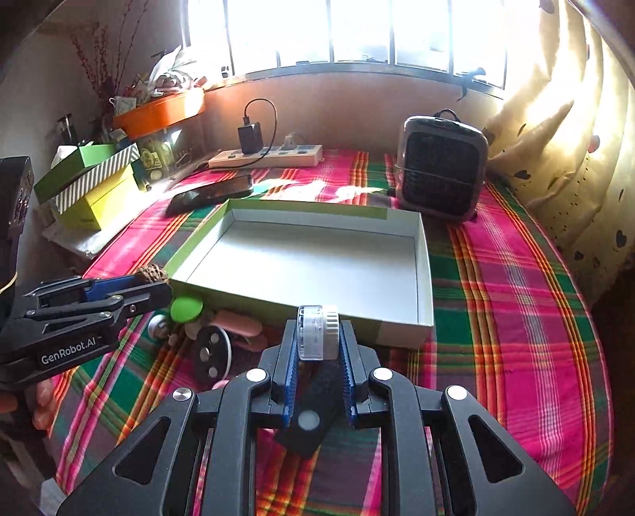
Give me the depth of the spot at pixel [286, 121]. Give it in mm. Reply in plain English.
Close to 547 mm.
What's the camera's distance to the spot at pixel [251, 457] in mm? Reply in plain English.
Roughly 45 mm from the viewpoint.
Where along the depth axis is the black round disc at [212, 353], counting from the camera in mm? Reply in plain English.
About 164 mm.
What's the depth to the white cap at [318, 332] in mm? Reply in plain English.
104 mm or so.
As seen in the photo, which lies farther from the camera: the spot at pixel [250, 152] or the black remote at [308, 421]? Reply in plain English.
That would be the spot at pixel [250, 152].
Depth reading at the spot at pixel [466, 369] in mm? Reply in plain English.
The depth is 156 mm.
Compute the depth of the spot at pixel [172, 336] in camera coordinates. Give it in mm. Reply in plain English.
I'd say 185 mm.
